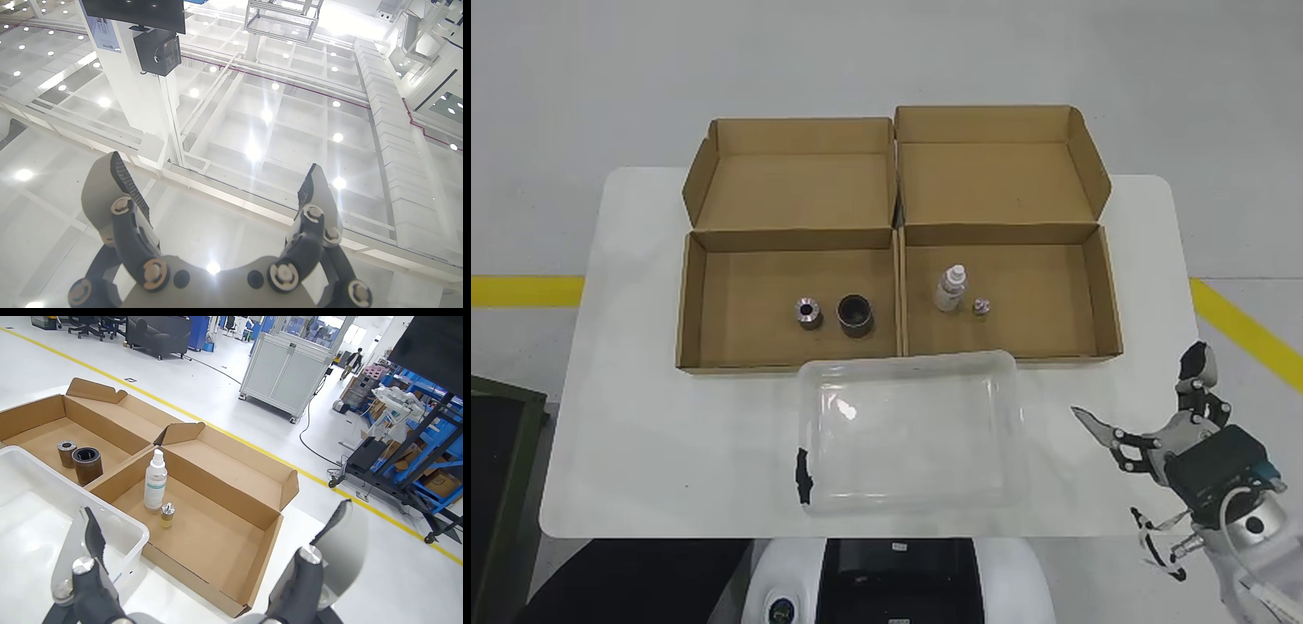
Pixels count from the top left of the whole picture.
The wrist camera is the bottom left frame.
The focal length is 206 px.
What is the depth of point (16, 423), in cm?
47.5
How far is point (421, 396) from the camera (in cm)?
291.2
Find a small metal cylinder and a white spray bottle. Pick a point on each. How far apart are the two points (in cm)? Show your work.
Small metal cylinder: at (64, 452), depth: about 42.8 cm
White spray bottle: at (154, 481), depth: about 37.8 cm
Gap across the image: about 21.4 cm
Depth gap = 42.8 - 37.8 = 5.0 cm
Distance = sqrt(gap across the image^2 + depth gap^2) = sqrt(21.4^2 + 5.0^2) = 22.0 cm
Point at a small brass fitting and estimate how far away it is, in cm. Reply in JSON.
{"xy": [166, 517], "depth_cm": 39.5}
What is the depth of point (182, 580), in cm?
34.0
